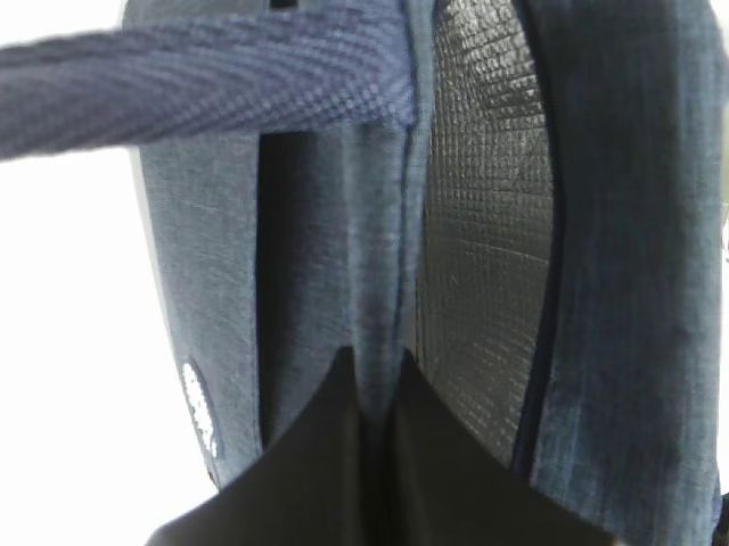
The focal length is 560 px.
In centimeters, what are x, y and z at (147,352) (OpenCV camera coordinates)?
(-10.3, 4.6, 26.8)

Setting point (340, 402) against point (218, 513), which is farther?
point (340, 402)

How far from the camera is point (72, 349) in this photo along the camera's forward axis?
0.838 ft

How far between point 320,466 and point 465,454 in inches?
0.80

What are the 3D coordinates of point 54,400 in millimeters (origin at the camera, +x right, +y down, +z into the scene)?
(-140, 66, 255)

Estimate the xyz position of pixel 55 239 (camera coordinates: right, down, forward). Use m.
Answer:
(-0.135, -0.007, 0.247)

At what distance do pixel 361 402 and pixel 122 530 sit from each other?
0.241 meters

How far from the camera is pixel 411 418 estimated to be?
0.288 ft

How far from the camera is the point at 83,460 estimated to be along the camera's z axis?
26.3 centimetres

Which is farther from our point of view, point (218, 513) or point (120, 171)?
point (120, 171)

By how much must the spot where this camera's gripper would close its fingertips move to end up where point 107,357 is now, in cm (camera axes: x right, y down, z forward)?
(-12.1, 1.6, 14.1)

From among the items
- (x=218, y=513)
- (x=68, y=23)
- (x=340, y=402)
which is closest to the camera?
(x=218, y=513)

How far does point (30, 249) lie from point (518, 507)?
24.4 centimetres

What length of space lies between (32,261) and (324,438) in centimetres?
21.5

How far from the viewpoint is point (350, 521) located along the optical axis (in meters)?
0.059

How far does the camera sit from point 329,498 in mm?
65

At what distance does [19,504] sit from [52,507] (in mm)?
14

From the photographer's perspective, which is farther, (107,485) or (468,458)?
(107,485)

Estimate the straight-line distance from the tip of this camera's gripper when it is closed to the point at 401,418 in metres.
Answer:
0.033

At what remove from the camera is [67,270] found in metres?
0.250

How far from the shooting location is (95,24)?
24.2cm

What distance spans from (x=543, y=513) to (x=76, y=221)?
24.1 centimetres

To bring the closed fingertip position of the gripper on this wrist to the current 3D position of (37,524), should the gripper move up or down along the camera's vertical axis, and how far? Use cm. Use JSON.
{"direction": "down", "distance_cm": 9.3}

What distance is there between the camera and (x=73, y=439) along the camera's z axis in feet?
0.855

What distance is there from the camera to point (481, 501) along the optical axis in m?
0.065

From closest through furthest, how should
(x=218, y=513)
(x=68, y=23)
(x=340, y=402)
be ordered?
(x=218, y=513), (x=340, y=402), (x=68, y=23)

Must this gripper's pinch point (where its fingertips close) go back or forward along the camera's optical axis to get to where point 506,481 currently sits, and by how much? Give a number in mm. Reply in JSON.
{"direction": "back", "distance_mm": 49}
